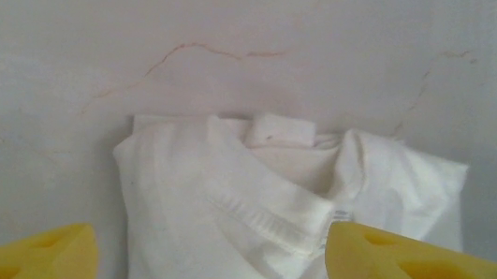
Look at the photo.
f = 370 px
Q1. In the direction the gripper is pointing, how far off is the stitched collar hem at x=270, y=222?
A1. 62 mm

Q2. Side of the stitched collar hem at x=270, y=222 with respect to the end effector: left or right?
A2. Right

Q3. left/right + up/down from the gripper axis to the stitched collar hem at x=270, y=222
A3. 29 mm right, 52 mm down

